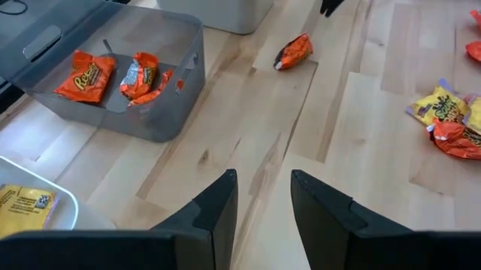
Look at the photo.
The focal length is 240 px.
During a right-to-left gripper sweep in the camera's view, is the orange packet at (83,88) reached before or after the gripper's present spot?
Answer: After
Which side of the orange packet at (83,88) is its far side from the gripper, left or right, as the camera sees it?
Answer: Left
